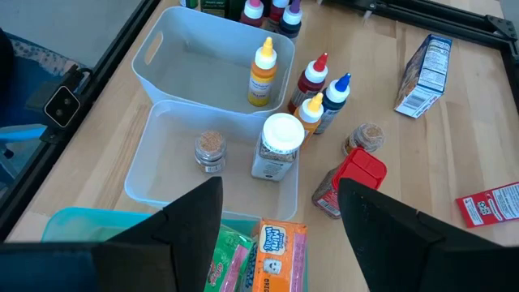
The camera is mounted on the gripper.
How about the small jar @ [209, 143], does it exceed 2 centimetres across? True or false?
true

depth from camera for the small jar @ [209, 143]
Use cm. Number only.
31.2

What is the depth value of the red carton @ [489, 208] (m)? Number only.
0.342

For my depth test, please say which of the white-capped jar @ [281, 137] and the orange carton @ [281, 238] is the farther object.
white-capped jar

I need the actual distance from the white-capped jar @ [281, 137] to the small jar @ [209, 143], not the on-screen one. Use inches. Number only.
3.6

